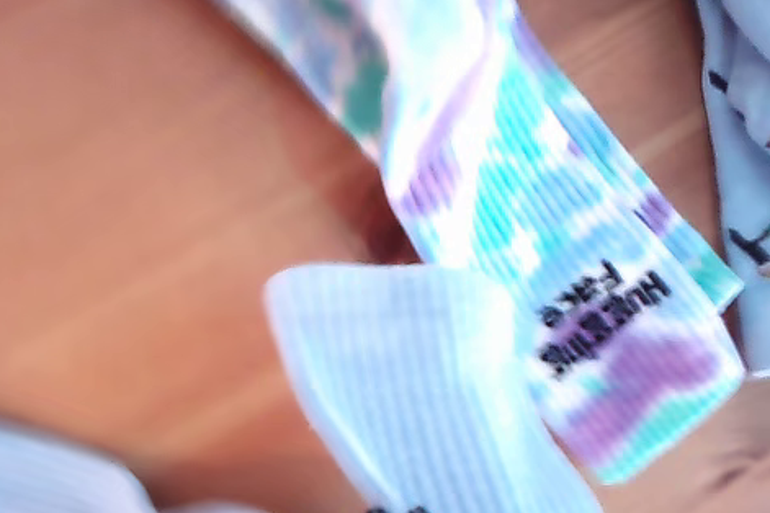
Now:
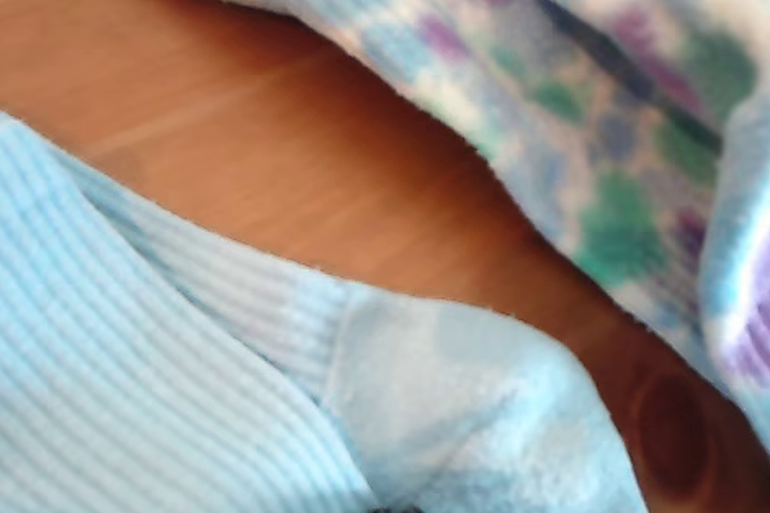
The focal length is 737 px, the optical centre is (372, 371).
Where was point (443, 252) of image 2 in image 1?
[257, 109]
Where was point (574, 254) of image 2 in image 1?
[340, 116]
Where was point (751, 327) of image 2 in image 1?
[411, 184]
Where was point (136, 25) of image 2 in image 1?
out of view
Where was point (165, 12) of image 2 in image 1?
out of view
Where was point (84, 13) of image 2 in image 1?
out of view
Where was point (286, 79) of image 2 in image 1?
out of view
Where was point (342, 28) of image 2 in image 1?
out of view
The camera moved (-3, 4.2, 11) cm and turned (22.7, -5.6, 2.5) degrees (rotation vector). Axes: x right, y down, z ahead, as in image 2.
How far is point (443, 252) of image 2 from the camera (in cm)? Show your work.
Same point in image 1: (257, 109)
Lens distortion: small
Without the rotation = (257, 109) rotated by (-22.7, 5.6, -2.5) degrees = (331, 416)
Parallax in y = 416 - 252 = 164 px
Pixels from centre = 416 - 371 = 45 px
Depth = (focal length * move down - pixels from centre * move ahead) / parallax = (737 * 4.2 - 45 * 11) / 164 = (3095.4 - 495) / 164 = 2600.4 / 164 = 15.9 cm
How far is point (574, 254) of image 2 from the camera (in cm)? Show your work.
Same point in image 1: (340, 116)
Lens distortion: small
Without the rotation = (340, 116) rotated by (-22.7, 5.6, -2.5) degrees = (409, 418)
Parallax in x = 409 - 574 = -165 px
Pixels from centre = 409 - 372 = 37 px
Depth = (focal length * move right - pixels from centre * move ahead) / parallax = (737 * (-3) - 37 * 11) / (-165) = (-2211 - 407) / (-165) = -2618 / (-165) = 15.9 cm
